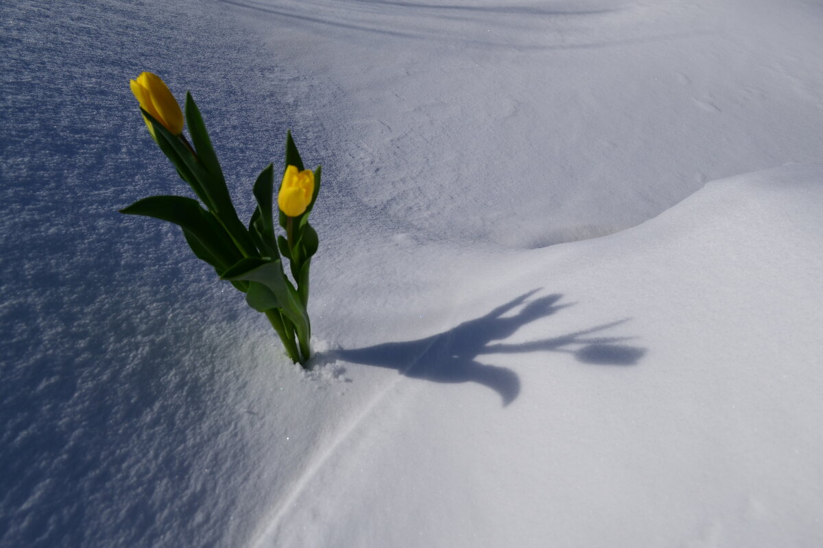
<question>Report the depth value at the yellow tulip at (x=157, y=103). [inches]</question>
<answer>23.1 inches</answer>
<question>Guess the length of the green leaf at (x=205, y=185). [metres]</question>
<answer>0.155 metres</answer>
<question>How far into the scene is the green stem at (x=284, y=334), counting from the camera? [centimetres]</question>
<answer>72.5 centimetres</answer>
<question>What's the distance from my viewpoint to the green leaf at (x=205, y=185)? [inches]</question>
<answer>24.9 inches</answer>
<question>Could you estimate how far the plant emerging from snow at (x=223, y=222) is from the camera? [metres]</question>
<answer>0.657 metres</answer>
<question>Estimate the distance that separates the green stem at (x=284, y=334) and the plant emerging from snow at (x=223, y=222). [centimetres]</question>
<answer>12.8 centimetres</answer>
